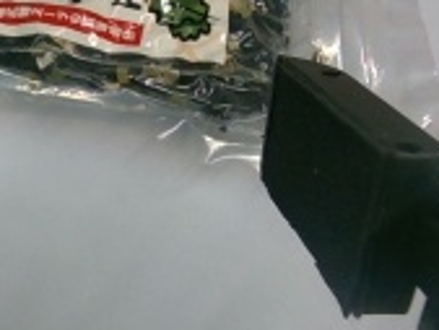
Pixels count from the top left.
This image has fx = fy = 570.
So how far is point <81, 263> from point <422, 216>? Measure in inches. -> That's roughly 5 inches.
Which of point <177, 328> and point <123, 79> is at the greater distance from the camera? -> Point <123, 79> is more distant.
Which of point <430, 91> and point <422, 216> is at the greater distance from the camera? -> Point <430, 91> is further.
What's farther from the viewpoint: point <86, 42> or point <81, 263>? -> Point <86, 42>, it's more distant.
How far is point <406, 69> from me, looking through this camera? Measure in inches. -> That's 9 inches.
